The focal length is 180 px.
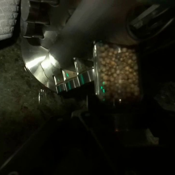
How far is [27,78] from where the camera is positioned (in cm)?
36.1

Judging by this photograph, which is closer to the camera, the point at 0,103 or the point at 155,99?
the point at 0,103

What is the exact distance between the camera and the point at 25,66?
347 mm

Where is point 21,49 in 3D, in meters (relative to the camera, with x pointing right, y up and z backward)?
(-0.130, 0.075, -0.351)

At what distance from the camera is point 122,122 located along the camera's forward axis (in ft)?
0.45

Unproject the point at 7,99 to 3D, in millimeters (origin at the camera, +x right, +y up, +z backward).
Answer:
(-154, -24, -343)

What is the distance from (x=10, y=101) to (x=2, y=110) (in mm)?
21

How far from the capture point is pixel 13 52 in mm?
356

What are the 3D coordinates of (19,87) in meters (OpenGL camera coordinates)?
(-0.136, 0.000, -0.353)

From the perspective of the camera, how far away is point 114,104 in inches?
5.56

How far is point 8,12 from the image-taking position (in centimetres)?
32.3

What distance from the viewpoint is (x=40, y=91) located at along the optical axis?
14.45 inches

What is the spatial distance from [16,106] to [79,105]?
0.427 feet

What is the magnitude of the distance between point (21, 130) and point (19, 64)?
0.426 feet

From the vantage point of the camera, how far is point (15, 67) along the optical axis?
35.5 cm

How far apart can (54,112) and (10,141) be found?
9.8 cm

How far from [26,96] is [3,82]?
0.05m

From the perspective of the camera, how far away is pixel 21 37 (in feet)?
1.20

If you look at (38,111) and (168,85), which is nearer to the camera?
(38,111)

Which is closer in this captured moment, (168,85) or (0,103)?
(0,103)

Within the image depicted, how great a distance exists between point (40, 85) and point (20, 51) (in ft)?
0.26
